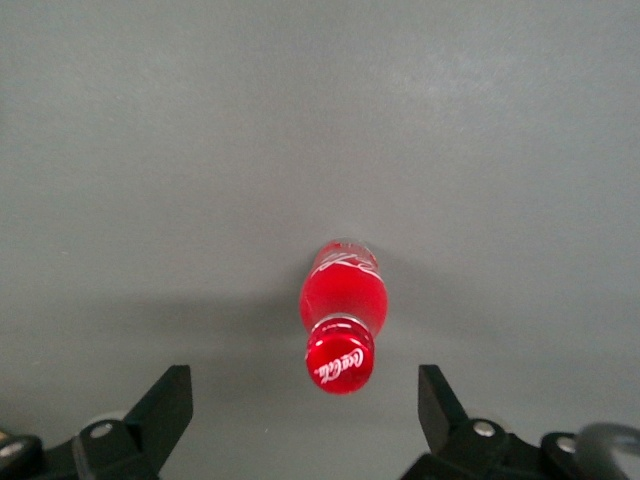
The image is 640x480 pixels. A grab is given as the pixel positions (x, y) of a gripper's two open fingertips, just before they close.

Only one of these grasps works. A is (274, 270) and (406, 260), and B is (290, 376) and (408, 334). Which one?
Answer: B

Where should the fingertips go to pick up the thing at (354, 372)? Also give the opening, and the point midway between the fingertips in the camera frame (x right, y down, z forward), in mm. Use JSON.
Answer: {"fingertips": [[288, 337], [391, 336]], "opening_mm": 52, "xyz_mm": [8, 50, 198]}

